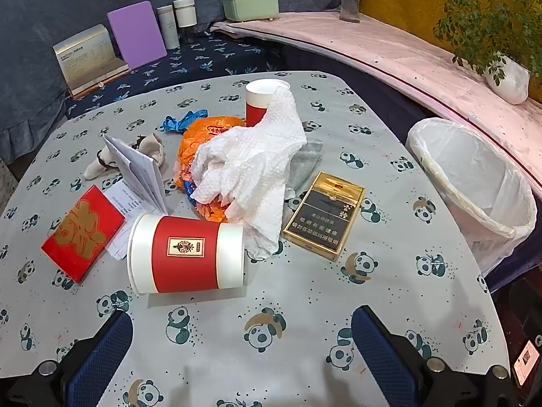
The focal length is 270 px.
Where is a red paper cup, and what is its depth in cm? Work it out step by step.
Pixel: (172, 253)
Edge pixels: (127, 255), (243, 251)
Size in pixels = √((243 − 127)² + (255 − 251)²) = 116 px
Real size ≈ 8.8 cm
Distance = focal length × real size / size in pixels = 270 × 8.8 / 116 = 20.5 cm
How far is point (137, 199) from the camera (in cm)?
30.5
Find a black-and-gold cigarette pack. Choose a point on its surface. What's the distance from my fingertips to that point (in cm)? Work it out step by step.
Where the fingertips would meet: pixel (239, 300), depth ≈ 13.1 cm
Black-and-gold cigarette pack: pixel (320, 226), depth ≈ 24.3 cm
Ahead = object depth − fingertip depth = 24.3 − 13.1 = 11.2 cm
Right of the fingertips ≈ 7.5 cm
Down from the fingertips ≈ -3.9 cm
Total distance = √(ahead² + right² + down²) = √(11.2² + 7.5² + (-3.9)²) = 14.0 cm
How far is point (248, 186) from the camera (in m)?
0.223
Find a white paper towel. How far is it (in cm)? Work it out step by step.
Pixel: (242, 167)
Edge pixels: (196, 153), (286, 177)
Size in pixels = √((286 − 196)² + (177 − 153)²) = 93 px
Real size ≈ 8.7 cm
Distance = focal length × real size / size in pixels = 270 × 8.7 / 93 = 25.3 cm
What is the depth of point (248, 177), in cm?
22.8
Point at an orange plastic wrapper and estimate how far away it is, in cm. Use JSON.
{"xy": [208, 128], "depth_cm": 32.9}
